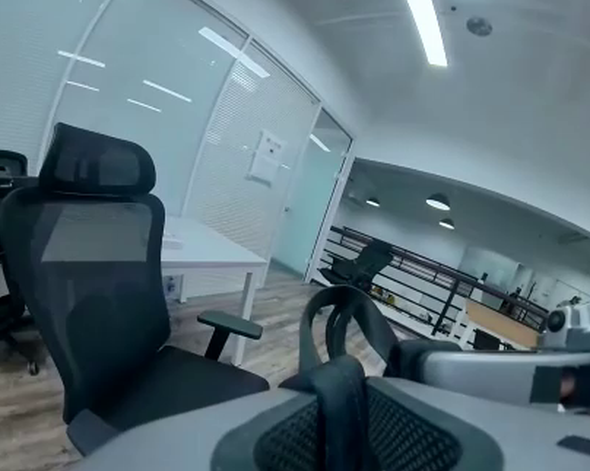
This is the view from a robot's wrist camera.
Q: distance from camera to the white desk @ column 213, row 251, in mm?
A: approx. 1155mm
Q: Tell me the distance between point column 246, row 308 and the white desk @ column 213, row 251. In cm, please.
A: approx. 37.7cm
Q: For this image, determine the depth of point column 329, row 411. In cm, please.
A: approx. 7.5cm
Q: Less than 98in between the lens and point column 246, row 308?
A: yep
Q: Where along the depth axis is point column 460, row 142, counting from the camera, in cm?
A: approx. 230.7cm
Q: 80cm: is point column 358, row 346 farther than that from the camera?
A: yep
